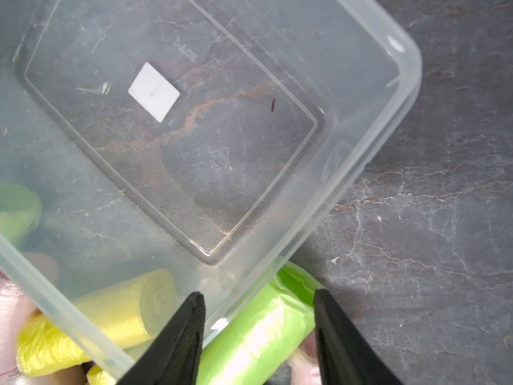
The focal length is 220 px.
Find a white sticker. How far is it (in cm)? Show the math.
Position in the image: (154, 92)
Endpoints: (136, 76), (170, 108)
Apparent span = sqrt((170 - 136)^2 + (108 - 76)^2) = 47 px
Real span ≈ 4.1 cm
Depth = focal length * real span / apparent span = 220 * 4.1 / 47 = 19.2 cm
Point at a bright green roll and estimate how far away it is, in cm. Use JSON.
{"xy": [259, 340], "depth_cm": 15.6}
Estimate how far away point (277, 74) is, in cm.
17.3
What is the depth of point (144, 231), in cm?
20.5
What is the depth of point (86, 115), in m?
0.203
